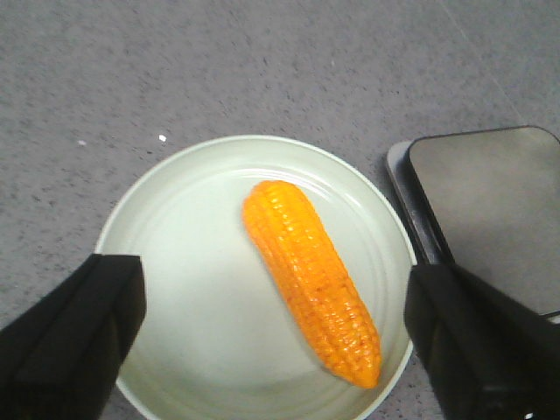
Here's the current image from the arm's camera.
1. I'd like to know the width of the corn at x=311, y=279.
About 0.042 meters.
2. Could you tell me how long the corn at x=311, y=279 is in the real world?
close to 0.134 meters
3. Find the distance between the corn at x=311, y=279 and the plate at x=184, y=297.
Around 0.081 meters, point to point.
